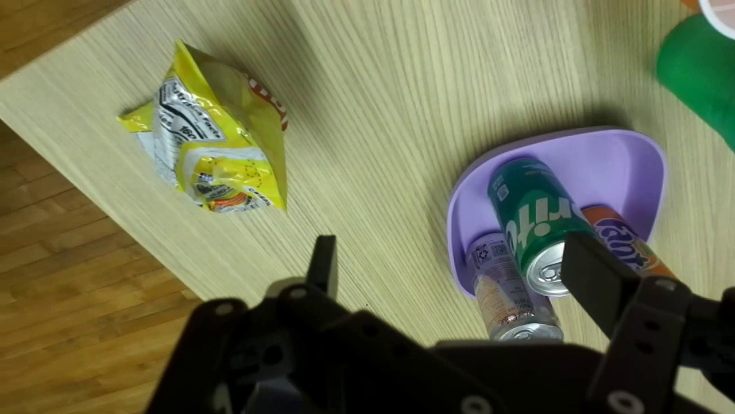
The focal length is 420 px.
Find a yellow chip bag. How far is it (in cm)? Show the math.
Position in the image: (224, 138)
Opposite edges: (157, 90), (287, 187)
Size in the image = sqrt((287 - 157)^2 + (187 - 90)^2) = 162 px
Actual size: about 9.7 cm
Distance = focal length * actual size / size in the image = 420 * 9.7 / 162 = 25.1 cm
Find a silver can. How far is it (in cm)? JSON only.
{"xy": [508, 281], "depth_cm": 35.5}
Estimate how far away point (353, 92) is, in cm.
31.6
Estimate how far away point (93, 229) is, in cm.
127.4
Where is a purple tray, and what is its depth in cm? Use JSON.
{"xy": [617, 166], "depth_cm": 35.9}
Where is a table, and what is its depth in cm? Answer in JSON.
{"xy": [368, 115], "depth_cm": 32.7}
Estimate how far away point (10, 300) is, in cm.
144.3
